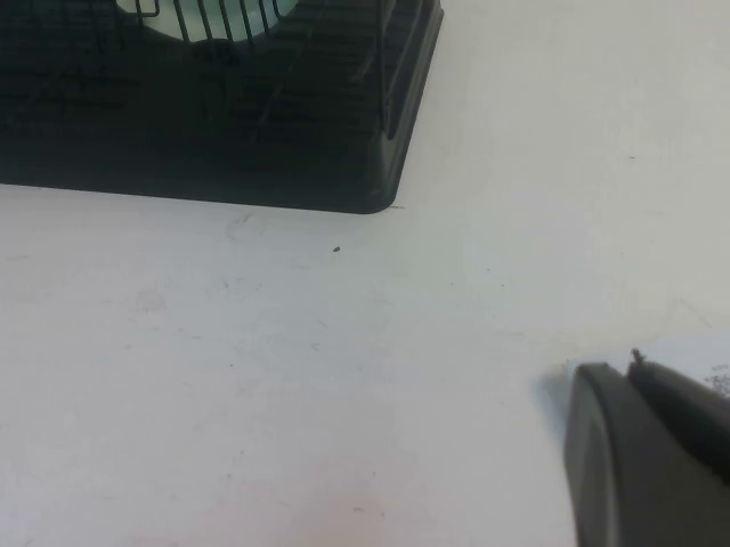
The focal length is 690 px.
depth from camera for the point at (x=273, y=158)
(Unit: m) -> Somewhere near 0.365 meters.
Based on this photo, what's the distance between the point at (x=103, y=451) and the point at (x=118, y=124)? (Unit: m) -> Estimated: 0.203 meters.
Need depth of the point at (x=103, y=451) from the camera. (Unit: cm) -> About 26.4 centimeters.
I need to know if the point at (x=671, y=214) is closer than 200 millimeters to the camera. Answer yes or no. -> No
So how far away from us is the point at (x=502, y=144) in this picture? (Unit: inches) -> Maybe 16.4 inches.
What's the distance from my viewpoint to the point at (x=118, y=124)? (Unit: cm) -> Close to 39.2 centimeters.
